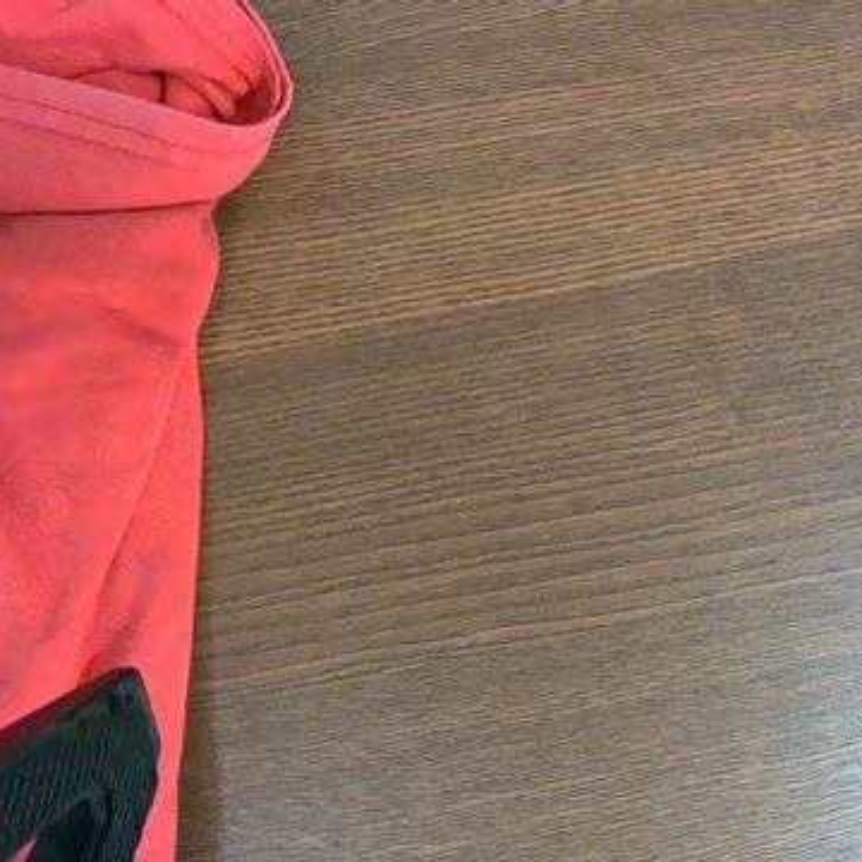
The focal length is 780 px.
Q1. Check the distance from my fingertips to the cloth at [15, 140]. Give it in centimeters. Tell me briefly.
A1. Something like 22.0 cm.

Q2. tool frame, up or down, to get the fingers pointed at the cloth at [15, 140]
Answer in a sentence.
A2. Shift up.

